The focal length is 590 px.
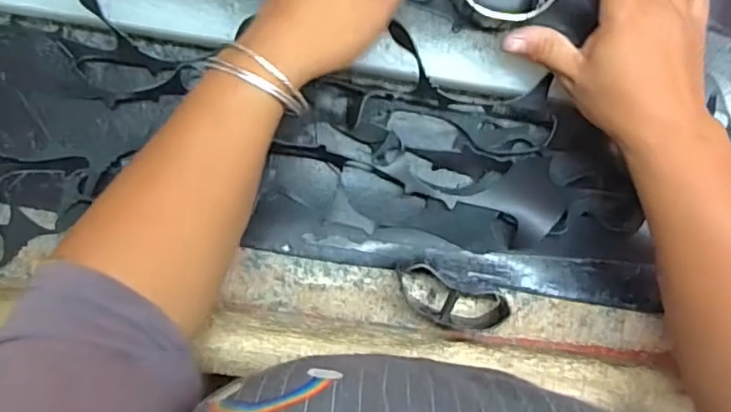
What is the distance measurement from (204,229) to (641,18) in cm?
29.0

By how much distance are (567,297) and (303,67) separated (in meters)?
0.262

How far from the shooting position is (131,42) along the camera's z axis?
43.3cm

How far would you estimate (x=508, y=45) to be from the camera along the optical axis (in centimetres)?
38.9

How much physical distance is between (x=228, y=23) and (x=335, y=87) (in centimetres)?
9.1

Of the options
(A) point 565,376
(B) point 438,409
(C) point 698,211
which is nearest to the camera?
(B) point 438,409

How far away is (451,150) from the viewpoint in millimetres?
460

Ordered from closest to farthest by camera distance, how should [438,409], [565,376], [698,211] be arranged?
1. [438,409]
2. [698,211]
3. [565,376]

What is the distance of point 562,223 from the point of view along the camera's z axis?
44.8 centimetres

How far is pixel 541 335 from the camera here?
17.93 inches

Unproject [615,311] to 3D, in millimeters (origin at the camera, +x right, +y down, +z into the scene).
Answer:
(195, 82, 456)

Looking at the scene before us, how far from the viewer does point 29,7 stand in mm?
413

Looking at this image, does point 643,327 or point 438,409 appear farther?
point 643,327

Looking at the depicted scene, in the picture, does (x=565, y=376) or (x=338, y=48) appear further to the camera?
(x=565, y=376)

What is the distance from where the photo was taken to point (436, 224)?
0.448 metres

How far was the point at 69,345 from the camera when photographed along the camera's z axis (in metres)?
0.299

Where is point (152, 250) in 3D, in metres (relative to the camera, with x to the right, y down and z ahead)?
(-0.119, 0.025, 0.327)

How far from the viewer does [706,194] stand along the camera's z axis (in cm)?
34.9

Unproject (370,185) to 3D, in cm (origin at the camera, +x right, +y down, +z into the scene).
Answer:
(0.4, -1.6, 45.4)

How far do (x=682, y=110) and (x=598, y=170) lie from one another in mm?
105

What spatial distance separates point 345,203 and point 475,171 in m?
0.105

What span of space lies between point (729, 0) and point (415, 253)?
0.292m
